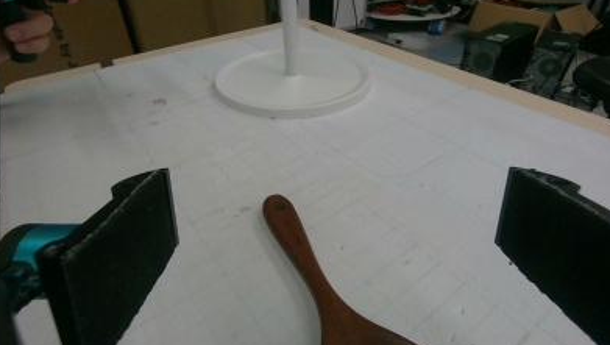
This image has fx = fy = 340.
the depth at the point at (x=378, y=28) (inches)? 108.8 inches
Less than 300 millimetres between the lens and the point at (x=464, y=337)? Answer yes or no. Yes
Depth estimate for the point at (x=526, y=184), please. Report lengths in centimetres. 7.8 centimetres
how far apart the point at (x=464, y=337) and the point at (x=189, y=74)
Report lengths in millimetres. 460 millimetres
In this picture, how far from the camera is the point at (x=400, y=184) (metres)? 0.285 metres
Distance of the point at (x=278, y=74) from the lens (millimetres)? 453 millimetres
